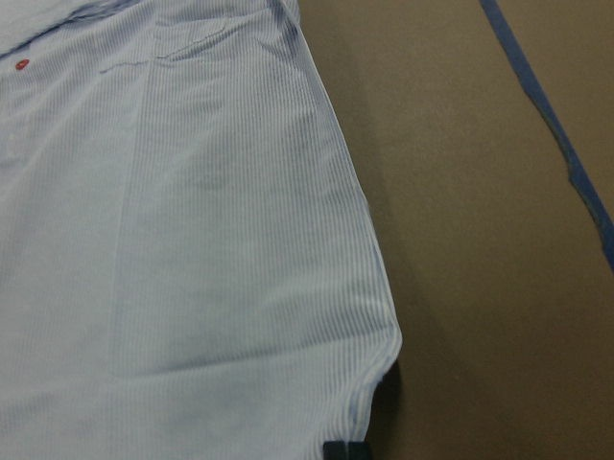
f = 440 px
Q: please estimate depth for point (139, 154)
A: About 31.1 cm
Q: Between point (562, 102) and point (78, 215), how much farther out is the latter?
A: About 4.4 cm
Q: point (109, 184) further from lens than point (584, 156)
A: Yes
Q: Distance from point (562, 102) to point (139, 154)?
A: About 27.2 cm
